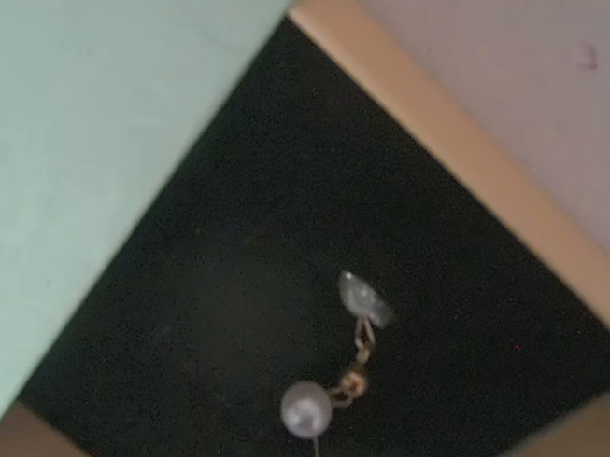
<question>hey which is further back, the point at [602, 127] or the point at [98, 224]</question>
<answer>The point at [602, 127].</answer>
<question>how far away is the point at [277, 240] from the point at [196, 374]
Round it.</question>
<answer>3 centimeters.</answer>
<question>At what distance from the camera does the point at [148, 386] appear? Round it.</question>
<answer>12 centimeters.</answer>
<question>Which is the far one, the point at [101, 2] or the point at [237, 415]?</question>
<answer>The point at [237, 415].</answer>
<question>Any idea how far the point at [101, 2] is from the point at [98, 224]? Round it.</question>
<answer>3 centimeters.</answer>
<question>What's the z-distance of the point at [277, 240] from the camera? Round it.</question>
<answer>11 centimeters.</answer>
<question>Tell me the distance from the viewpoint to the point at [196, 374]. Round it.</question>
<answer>12 centimeters.</answer>
